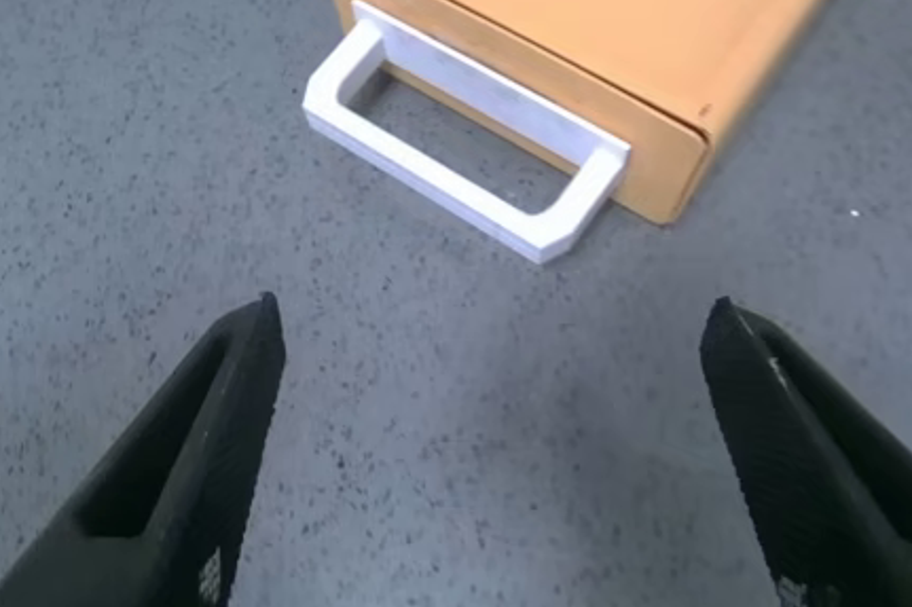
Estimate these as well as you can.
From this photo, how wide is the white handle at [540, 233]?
62 mm, roughly.
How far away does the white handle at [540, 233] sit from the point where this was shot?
Depth: 291 mm.
